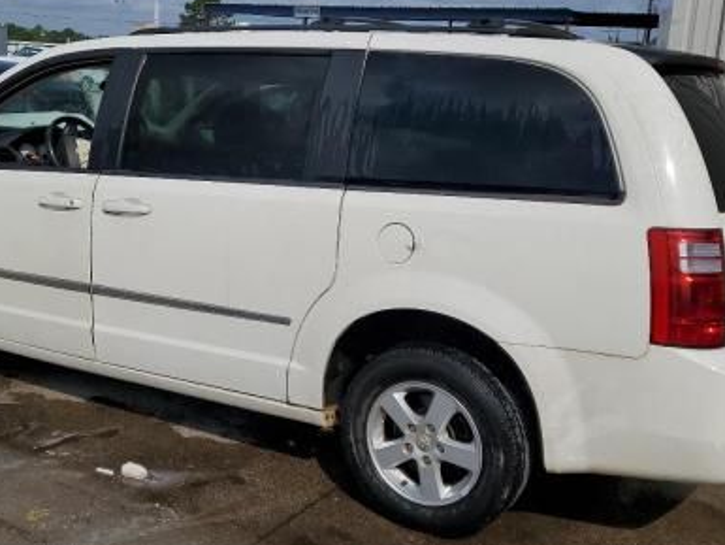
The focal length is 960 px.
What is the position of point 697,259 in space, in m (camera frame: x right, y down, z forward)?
(1.04, -0.04, 3.02)

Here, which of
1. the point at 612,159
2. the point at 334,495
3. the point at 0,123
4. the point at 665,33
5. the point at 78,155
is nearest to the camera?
the point at 612,159

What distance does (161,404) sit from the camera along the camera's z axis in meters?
4.77

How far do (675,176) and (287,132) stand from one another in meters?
1.45

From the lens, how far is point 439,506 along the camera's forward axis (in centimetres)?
352

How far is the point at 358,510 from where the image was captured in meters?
3.76

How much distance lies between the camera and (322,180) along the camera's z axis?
11.7 ft

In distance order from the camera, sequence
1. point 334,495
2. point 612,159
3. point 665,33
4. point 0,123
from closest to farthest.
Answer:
point 612,159 → point 334,495 → point 0,123 → point 665,33

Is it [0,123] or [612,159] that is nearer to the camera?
[612,159]

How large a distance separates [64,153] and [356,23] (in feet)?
5.32

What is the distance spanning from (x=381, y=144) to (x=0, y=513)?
1962mm

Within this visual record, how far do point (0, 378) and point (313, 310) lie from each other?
2.26 meters

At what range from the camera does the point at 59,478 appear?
3.88 meters

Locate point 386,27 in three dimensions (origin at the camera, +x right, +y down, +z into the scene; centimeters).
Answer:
(10, -97, 376)

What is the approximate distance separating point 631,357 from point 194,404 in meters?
2.42

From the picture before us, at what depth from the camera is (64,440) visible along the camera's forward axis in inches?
168

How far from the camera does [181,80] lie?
400 cm

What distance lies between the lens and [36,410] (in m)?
4.59

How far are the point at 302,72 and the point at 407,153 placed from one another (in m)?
0.59

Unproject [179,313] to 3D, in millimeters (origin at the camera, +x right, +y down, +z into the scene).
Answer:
(-753, 170, 3923)

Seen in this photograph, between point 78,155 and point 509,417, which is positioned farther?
point 78,155

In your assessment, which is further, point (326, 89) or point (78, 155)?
point (78, 155)

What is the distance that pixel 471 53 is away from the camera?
3407 millimetres
